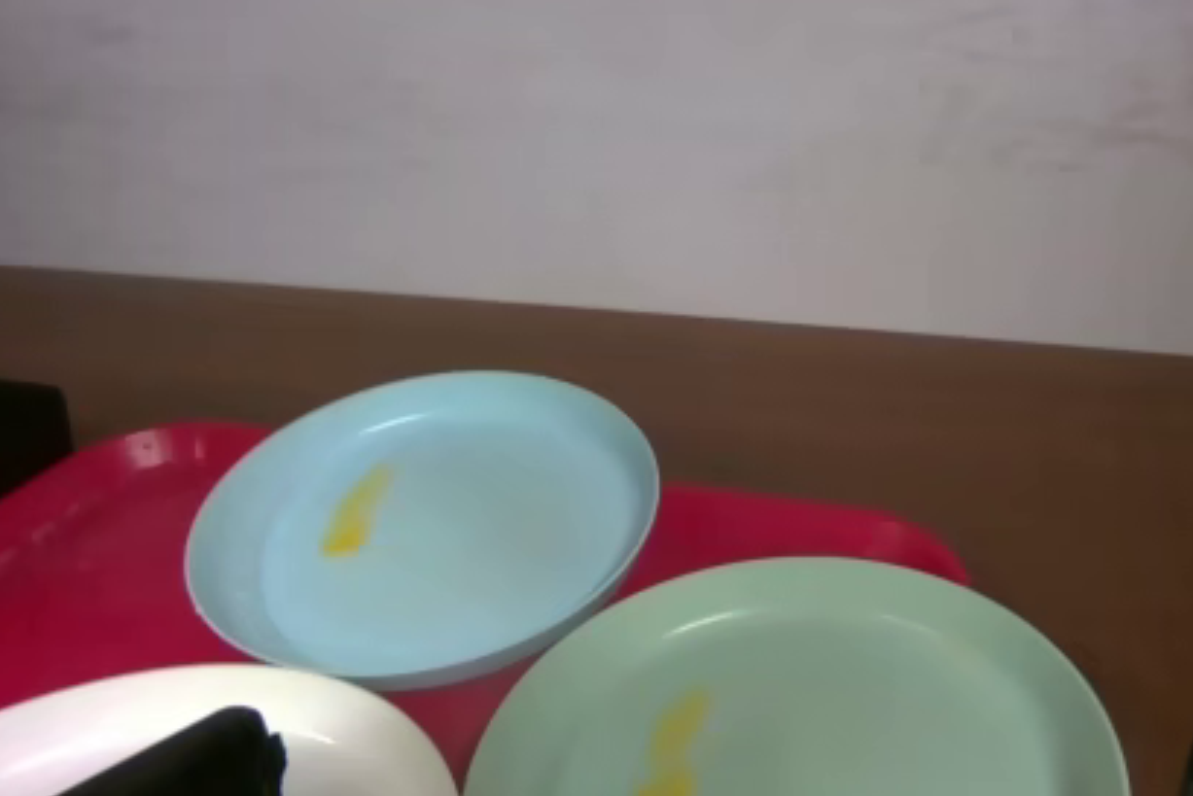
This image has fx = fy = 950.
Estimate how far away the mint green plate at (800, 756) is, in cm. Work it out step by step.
Actual size ≈ 18.5 cm
Opposite edges: (479, 750), (1118, 750)
Size in the image = 1118 − 479 = 639 px
Distance = focal length × actual size / size in the image = 950 × 18.5 / 639 = 27.5 cm
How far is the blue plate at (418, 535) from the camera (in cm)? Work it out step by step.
Actual size ≈ 18.4 cm
Opposite edges: (189, 591), (656, 474)
Size in the image = √((656 − 189)² + (591 − 474)²) = 481 px
Distance = focal length × actual size / size in the image = 950 × 18.4 / 481 = 36.3 cm
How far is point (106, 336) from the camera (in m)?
0.61
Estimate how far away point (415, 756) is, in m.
0.28
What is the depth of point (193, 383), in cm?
55.3
